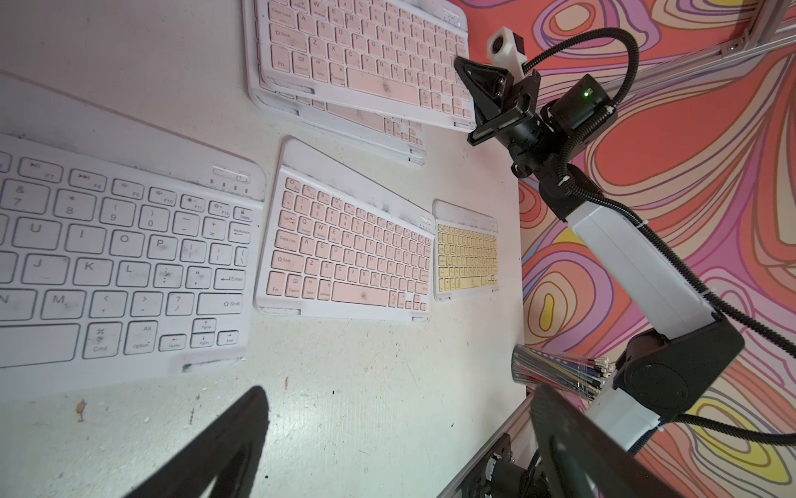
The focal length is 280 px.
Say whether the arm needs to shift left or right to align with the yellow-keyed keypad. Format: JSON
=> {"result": "right"}
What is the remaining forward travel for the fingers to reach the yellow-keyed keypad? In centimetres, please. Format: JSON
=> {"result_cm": 38.1}
